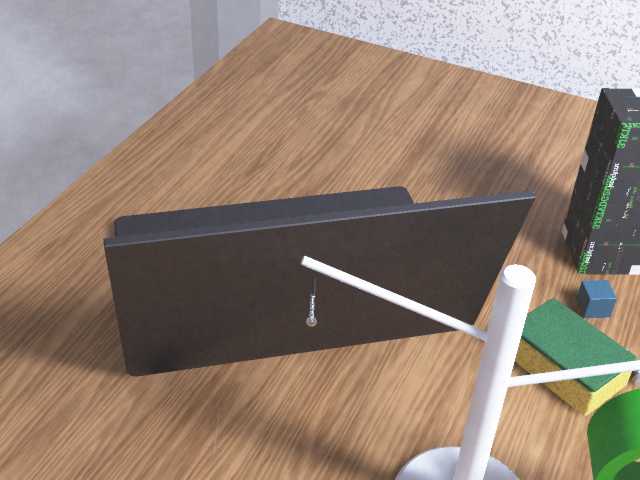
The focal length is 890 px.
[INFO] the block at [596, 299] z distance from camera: 89.6 centimeters
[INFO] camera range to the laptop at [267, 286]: 74.5 centimeters
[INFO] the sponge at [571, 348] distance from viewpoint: 82.6 centimeters
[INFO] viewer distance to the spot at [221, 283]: 72.5 centimeters
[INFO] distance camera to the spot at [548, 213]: 104.6 centimeters
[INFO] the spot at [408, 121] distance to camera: 118.8 centimeters
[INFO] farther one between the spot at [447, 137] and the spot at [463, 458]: the spot at [447, 137]
